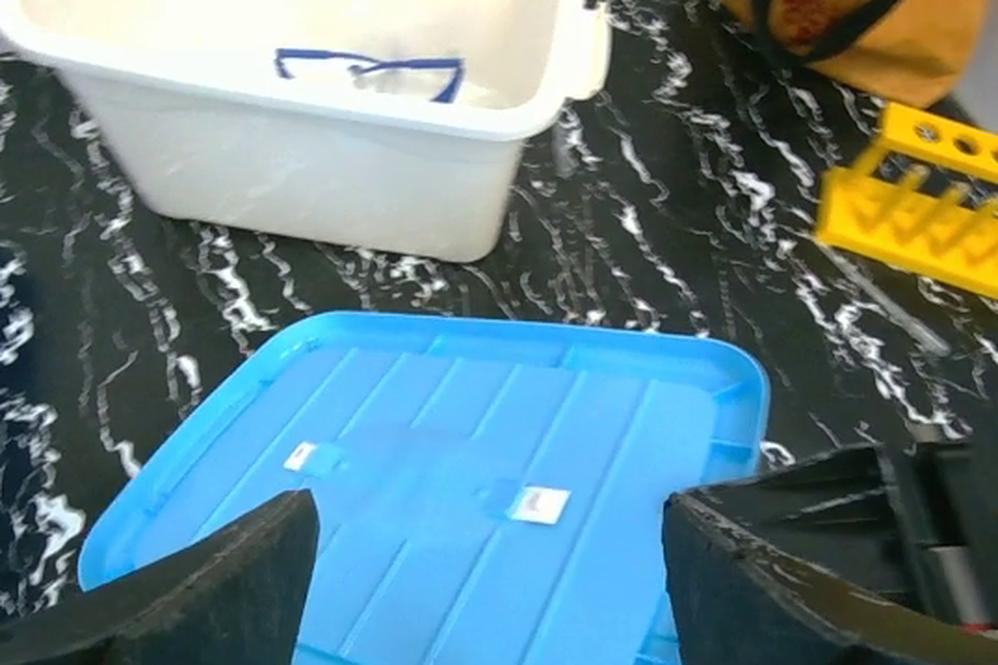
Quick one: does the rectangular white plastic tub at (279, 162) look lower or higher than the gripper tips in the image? Higher.
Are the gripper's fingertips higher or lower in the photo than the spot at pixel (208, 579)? Higher.
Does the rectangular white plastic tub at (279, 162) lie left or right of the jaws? Left.
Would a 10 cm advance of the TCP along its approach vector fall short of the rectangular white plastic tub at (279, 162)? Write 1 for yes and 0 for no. 1
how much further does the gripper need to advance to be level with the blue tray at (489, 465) 13.5 cm.
